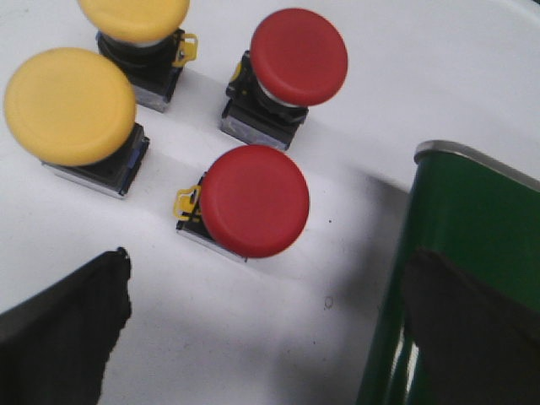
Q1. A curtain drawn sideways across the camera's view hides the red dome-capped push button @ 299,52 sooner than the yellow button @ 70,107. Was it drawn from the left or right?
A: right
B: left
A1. A

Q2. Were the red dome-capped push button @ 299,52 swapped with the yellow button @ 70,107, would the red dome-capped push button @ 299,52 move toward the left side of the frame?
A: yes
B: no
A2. A

